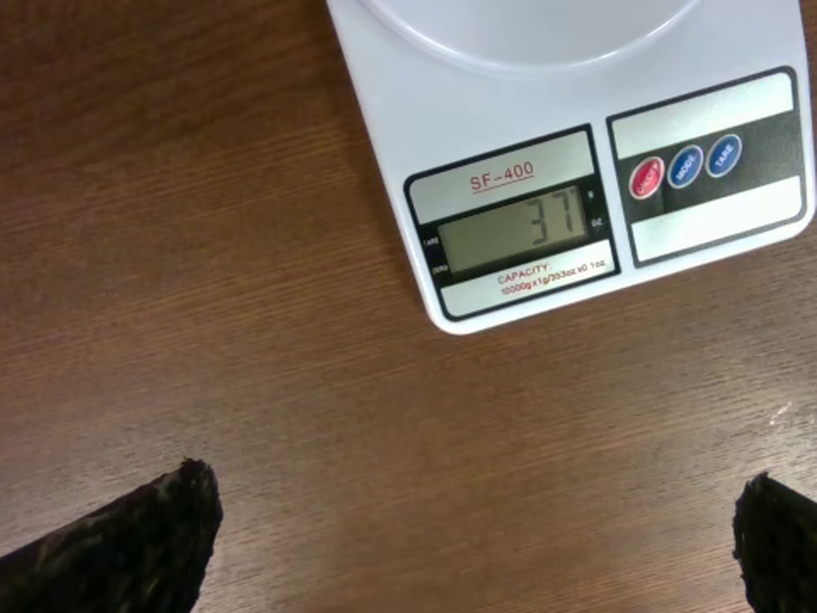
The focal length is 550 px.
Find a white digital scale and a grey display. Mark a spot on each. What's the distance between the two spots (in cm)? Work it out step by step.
White digital scale: at (591, 125), depth: about 19.0 cm
Grey display: at (538, 222), depth: about 19.9 cm
Difference across the image: about 3.7 cm
Depth difference = 19.9 - 19.0 = 0.9 cm
Distance = sqrt(difference across the image^2 + depth difference^2) = sqrt(3.7^2 + 0.9^2) = 3.8 cm
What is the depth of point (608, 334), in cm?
22.8
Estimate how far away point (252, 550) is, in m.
0.239
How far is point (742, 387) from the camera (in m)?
0.235
